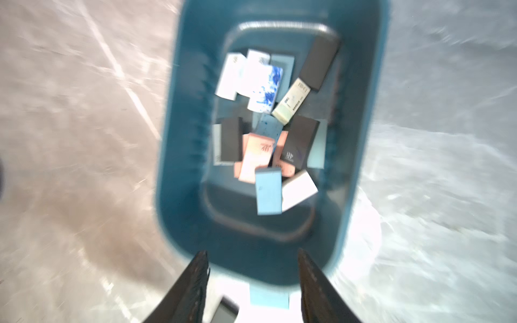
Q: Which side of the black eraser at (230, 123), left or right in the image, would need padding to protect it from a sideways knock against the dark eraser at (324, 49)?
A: right
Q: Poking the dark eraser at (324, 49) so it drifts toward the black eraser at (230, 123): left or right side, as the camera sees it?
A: right
